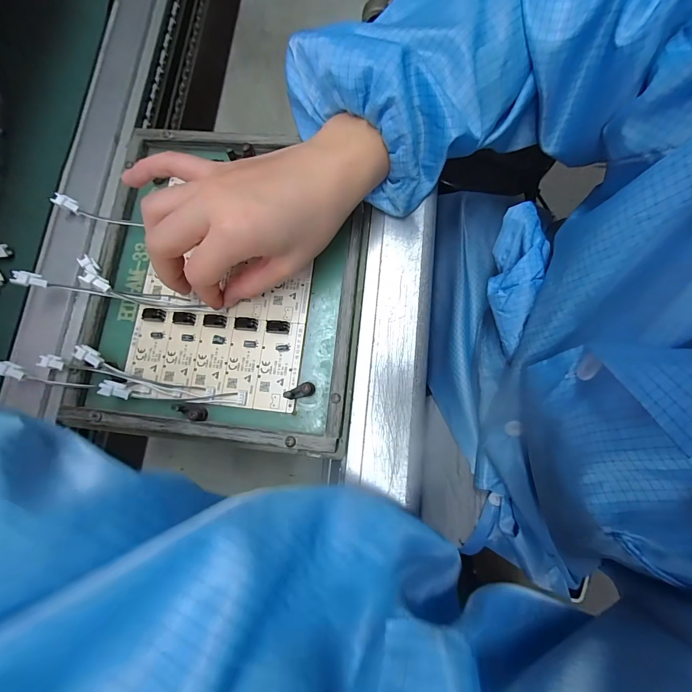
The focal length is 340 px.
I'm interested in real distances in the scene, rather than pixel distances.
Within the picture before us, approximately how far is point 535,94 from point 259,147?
20.9 centimetres

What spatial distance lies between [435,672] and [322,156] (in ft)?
0.81

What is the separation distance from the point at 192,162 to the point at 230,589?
231 millimetres

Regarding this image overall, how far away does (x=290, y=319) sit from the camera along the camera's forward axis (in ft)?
0.83

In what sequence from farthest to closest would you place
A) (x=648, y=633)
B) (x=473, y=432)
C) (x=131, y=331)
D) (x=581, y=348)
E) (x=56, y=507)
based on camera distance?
1. (x=473, y=432)
2. (x=131, y=331)
3. (x=581, y=348)
4. (x=648, y=633)
5. (x=56, y=507)

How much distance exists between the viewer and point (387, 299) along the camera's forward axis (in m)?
0.24

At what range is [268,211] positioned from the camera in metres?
0.19

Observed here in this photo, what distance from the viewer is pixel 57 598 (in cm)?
10.2

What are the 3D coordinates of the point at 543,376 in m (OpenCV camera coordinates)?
(0.150, 0.023, 0.258)

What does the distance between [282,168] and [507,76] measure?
0.17 metres

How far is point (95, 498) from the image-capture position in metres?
0.13

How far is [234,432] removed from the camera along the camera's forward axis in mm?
231

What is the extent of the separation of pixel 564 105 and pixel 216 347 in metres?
0.32

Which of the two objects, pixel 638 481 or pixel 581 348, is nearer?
pixel 638 481

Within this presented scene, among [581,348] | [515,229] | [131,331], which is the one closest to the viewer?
[581,348]

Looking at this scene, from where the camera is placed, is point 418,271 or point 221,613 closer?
point 221,613

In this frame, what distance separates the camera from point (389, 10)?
0.899 feet

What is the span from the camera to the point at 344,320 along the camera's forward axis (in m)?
0.24

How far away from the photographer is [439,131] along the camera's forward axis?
0.691 ft

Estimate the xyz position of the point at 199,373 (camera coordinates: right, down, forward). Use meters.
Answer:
(-0.108, 0.020, 0.249)

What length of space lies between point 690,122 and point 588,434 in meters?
0.19

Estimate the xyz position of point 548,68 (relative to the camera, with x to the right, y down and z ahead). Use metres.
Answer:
(0.134, -0.184, 0.224)

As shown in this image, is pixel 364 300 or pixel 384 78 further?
pixel 364 300
